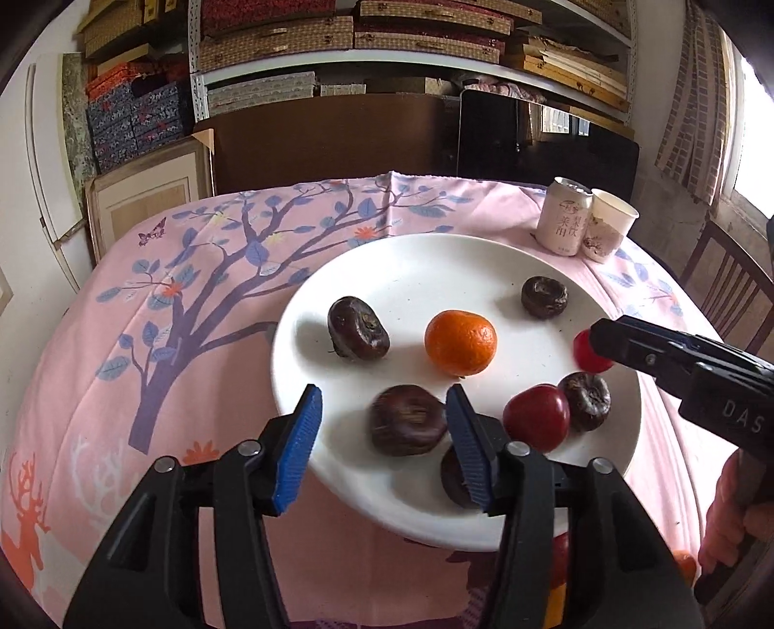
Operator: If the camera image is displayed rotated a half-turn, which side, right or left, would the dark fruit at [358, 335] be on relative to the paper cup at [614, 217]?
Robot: Right.
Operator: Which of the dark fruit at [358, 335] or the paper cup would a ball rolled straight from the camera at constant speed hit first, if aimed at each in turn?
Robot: The dark fruit.
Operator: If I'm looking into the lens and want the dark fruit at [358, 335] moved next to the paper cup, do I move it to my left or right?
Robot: Left.
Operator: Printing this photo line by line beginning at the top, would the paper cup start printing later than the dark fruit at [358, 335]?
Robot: No.
